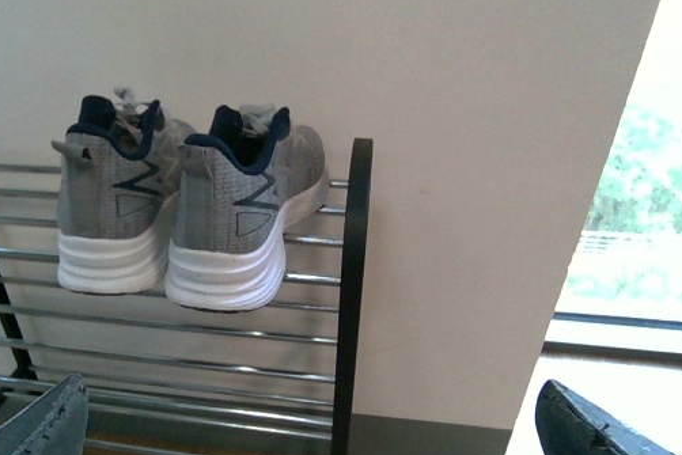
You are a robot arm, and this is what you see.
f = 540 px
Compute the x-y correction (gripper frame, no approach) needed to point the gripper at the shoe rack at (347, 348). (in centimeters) 5.7 cm to the right, then 20.9 cm down
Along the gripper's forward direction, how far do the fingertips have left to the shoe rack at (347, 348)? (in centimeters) 28.2 cm
